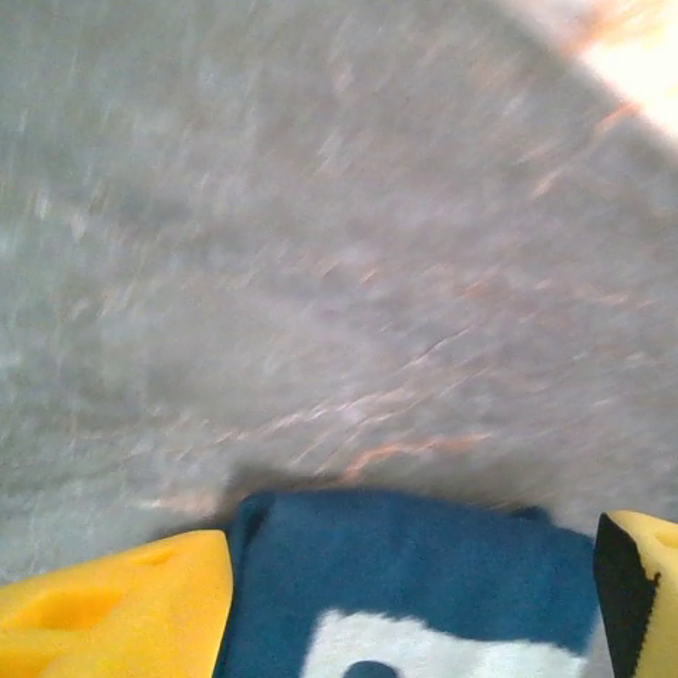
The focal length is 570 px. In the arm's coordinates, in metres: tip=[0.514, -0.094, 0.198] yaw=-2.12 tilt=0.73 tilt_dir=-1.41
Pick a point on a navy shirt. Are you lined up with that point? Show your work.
Navy shirt: pixel (410, 593)
Going straight down, the gripper lands at: (182, 418)
Offset right in the picture ≈ 0.095 m
Offset up in the picture ≈ -0.088 m
Picture right, in the arm's axes = (cos(yaw), sin(yaw)) = (cos(-2.12), sin(-2.12)) = (-0.522, -0.853)
Picture up, in the arm's axes = (-sin(yaw), cos(yaw)) = (0.853, -0.522)
Move = offset right × picture right + offset up × picture up = 0.095 × (-0.522, -0.853) + (-0.088) × (0.853, -0.522) = (-0.125, -0.035) m
Goal = tip + move = (0.514, -0.094) + (-0.125, -0.035) = (0.389, -0.129) m
Length of the move = √((-0.125)² + (-0.035)²) = 0.130 m
Lined up (within 0.02 m)? 0.130 ≥ 0.02, so no
